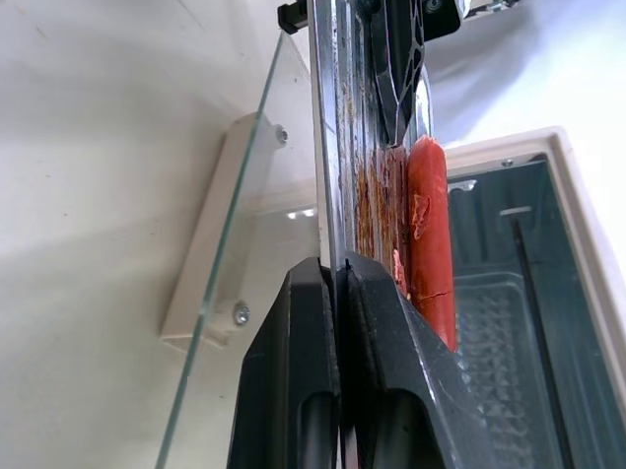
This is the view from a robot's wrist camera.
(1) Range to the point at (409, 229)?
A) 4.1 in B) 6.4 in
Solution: B
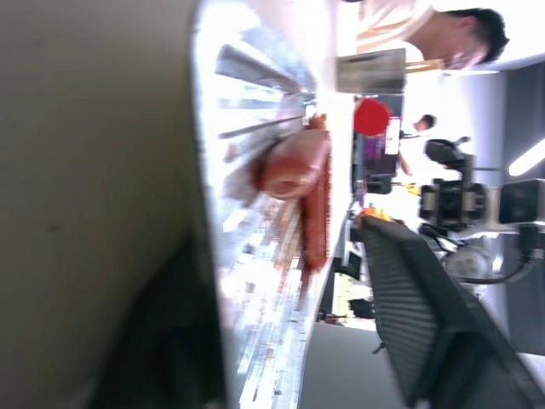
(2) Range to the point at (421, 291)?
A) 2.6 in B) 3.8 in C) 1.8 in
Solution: A
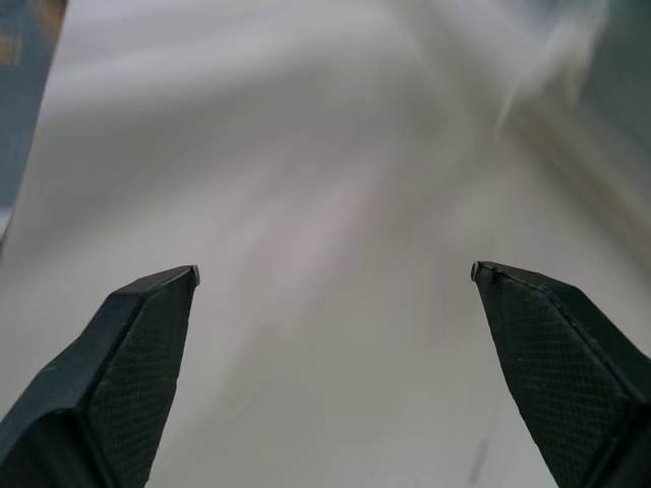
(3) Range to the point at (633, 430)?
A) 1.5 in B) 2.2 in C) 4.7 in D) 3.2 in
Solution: B
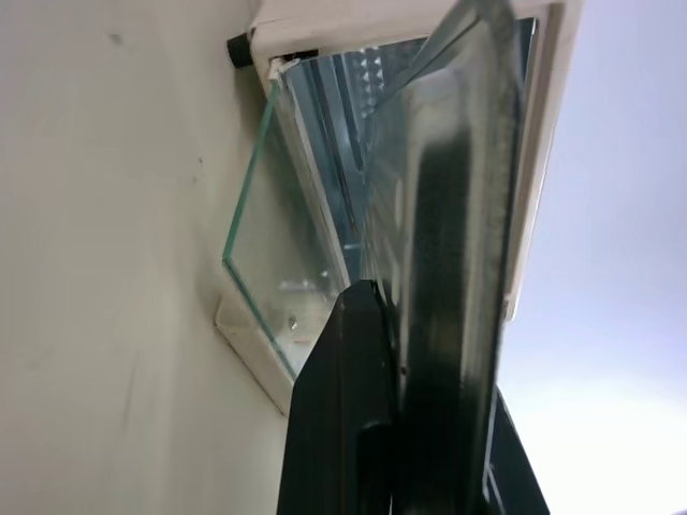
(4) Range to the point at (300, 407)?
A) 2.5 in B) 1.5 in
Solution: A
